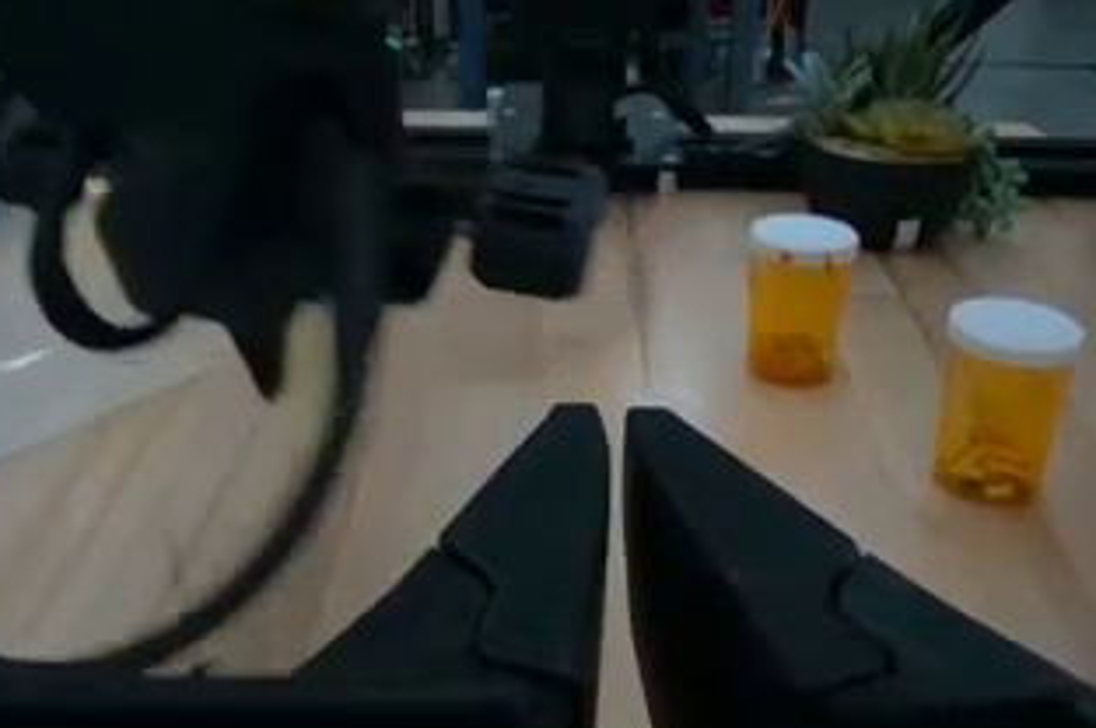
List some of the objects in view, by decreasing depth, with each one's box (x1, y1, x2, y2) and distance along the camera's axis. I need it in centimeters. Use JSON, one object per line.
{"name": "potted succulent plant", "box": [795, 21, 1022, 248], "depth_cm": 62.9}
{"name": "orange pill bottle", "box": [746, 214, 861, 385], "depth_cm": 48.3}

